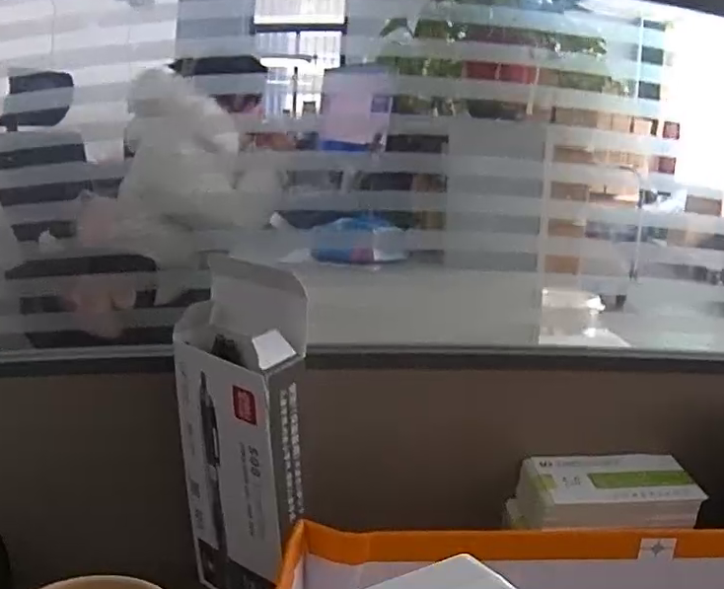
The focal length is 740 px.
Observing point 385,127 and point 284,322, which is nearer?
point 284,322

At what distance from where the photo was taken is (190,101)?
1.186 ft

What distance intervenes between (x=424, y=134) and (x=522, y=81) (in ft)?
0.188

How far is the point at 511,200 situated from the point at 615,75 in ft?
0.291

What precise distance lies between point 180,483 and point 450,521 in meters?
0.157

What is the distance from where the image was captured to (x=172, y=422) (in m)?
0.386

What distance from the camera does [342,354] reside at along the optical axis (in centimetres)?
38.7

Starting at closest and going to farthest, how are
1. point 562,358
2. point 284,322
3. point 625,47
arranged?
point 284,322, point 625,47, point 562,358

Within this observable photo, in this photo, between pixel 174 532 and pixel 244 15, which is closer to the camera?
pixel 244 15

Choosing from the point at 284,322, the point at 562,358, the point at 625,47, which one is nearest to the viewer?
the point at 284,322

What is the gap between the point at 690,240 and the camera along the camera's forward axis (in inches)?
15.11

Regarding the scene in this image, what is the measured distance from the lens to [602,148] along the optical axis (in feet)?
1.222

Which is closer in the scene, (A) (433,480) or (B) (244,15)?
(B) (244,15)

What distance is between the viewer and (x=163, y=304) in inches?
15.17

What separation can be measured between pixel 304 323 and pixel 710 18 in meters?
0.271

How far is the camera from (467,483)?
1.324ft

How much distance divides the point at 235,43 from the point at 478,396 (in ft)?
0.746

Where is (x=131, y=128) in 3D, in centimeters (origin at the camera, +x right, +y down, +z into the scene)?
(-12.0, -8.9, 36.4)

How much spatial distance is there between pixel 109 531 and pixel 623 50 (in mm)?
389

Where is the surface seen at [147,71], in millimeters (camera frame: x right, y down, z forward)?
(-111, -117, 357)

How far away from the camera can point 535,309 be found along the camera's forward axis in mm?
391

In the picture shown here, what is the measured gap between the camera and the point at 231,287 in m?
0.358

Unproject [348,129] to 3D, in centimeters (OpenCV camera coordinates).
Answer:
(-0.8, -8.4, 36.8)
